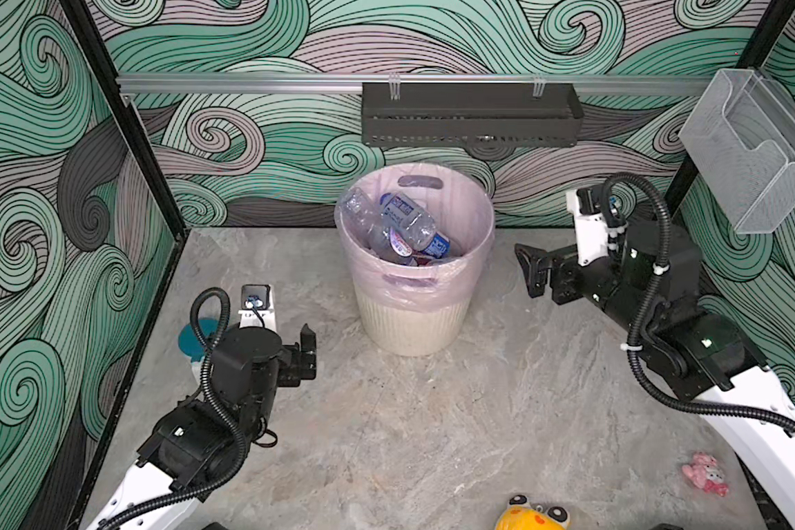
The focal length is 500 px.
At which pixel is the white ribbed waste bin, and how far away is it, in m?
(394, 327), 0.926 m
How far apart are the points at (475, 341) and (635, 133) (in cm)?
56.3
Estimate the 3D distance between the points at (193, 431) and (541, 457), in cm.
62.1
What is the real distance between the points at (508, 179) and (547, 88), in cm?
26.2
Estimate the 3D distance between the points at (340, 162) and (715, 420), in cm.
88.2
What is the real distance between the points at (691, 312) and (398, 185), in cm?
57.7
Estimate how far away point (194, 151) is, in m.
1.111
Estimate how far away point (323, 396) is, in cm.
95.6
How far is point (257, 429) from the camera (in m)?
0.558
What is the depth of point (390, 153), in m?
1.114
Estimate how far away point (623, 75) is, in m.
0.973
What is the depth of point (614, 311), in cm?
55.4
